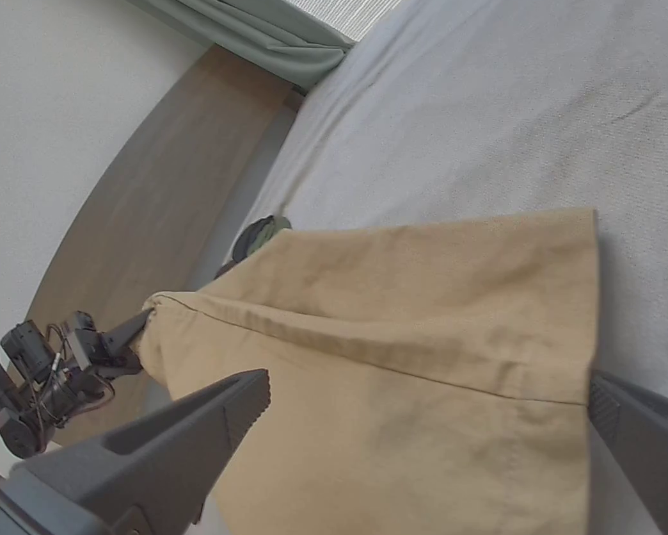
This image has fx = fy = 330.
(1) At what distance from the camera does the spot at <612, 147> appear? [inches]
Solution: Depth: 4.5in.
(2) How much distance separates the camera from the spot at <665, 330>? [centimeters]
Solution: I'd say 7.8cm.
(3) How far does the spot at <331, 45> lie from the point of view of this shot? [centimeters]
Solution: 110.6cm or so.
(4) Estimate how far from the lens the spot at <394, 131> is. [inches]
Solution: Maybe 14.3in.
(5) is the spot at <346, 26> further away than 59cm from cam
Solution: yes
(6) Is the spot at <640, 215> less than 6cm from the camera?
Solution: no
